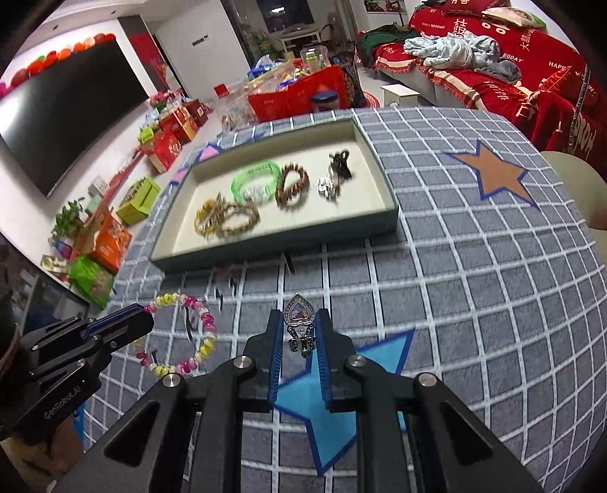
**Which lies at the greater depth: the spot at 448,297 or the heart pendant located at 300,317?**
The spot at 448,297, I'd say.

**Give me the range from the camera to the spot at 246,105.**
It's roughly 72.0 centimetres from the lens.

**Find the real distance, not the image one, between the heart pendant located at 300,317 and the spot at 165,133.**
Best guess: 254.8 centimetres.

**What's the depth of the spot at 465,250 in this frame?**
Its depth is about 18.5 centimetres.

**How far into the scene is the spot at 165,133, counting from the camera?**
The spot at 165,133 sits about 185.2 centimetres away.

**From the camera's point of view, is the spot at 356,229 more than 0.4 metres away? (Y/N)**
N.

